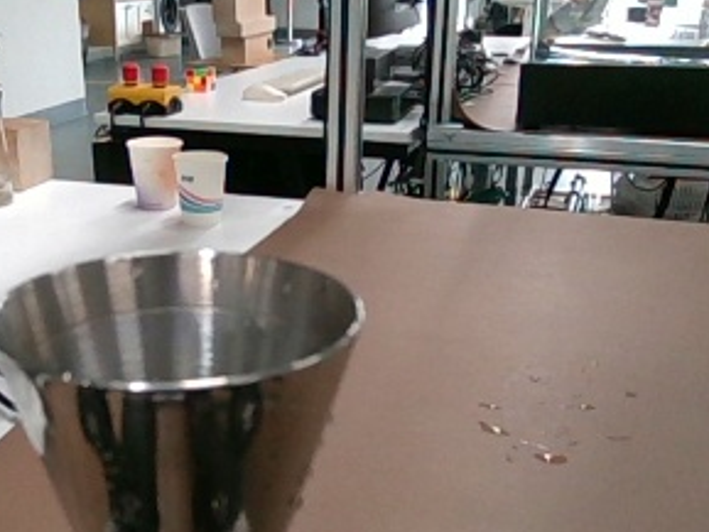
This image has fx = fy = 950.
The distance of the jigger seen at (175, 427) from the spot at (690, 378) is about 73 cm.
The spot at (155, 199) and the spot at (577, 383) sit about 69 cm from each other.
The scene depth at the jigger seen at (175, 427) is 10 cm.
